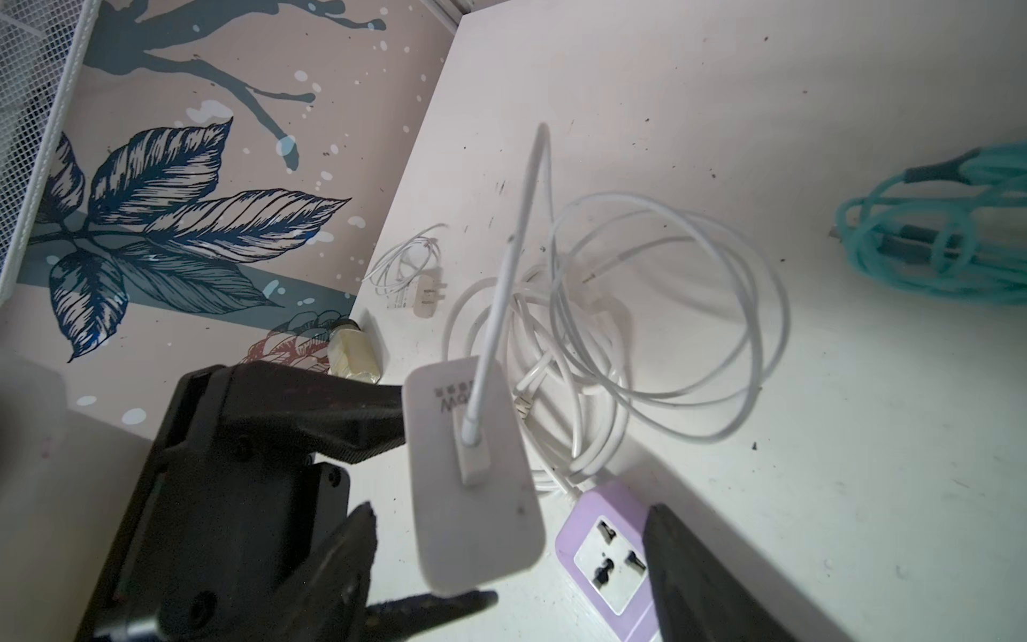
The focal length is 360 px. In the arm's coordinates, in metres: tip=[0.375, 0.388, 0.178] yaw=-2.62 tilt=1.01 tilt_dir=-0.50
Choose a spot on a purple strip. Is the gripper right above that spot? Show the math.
Purple strip: at (606, 557)
Where the gripper would land: (512, 522)
Error right in the picture ≈ -0.039 m (measured in the arm's xy plane; from this camera angle, the point appears right of the landing spot)
Error up in the picture ≈ -0.033 m
Picture right, in the arm's axes = (cos(yaw), sin(yaw)) = (cos(-2.62), sin(-2.62)) = (-0.867, -0.498)
Picture up, in the arm's axes = (-sin(yaw), cos(yaw)) = (0.498, -0.867)
Move = error right × picture right + error up × picture up = -0.039 × (-0.867, -0.498) + (-0.033) × (0.498, -0.867) = (0.017, 0.048) m
Target = tip + move = (0.375, 0.388) + (0.017, 0.048) = (0.392, 0.436) m
Distance to move = √(0.017² + 0.048²) = 0.051 m
Lined up (within 0.02 m)? 0.051 ≥ 0.02, so no
